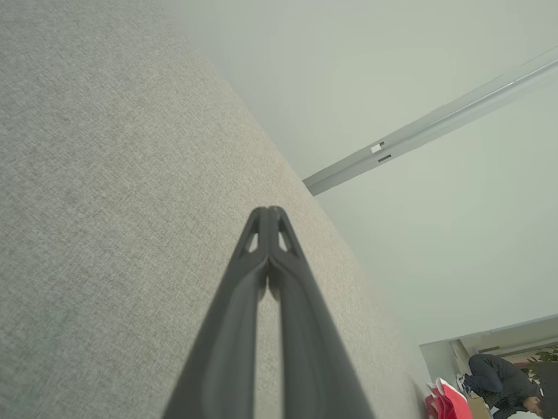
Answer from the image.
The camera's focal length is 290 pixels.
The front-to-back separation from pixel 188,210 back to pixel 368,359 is 16 cm.
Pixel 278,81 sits 68 cm from the camera.
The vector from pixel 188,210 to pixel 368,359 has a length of 32 cm.
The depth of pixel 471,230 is 91 cm.
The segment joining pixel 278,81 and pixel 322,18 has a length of 16 cm.
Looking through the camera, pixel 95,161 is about 17 cm away.
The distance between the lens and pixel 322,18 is 59 cm.
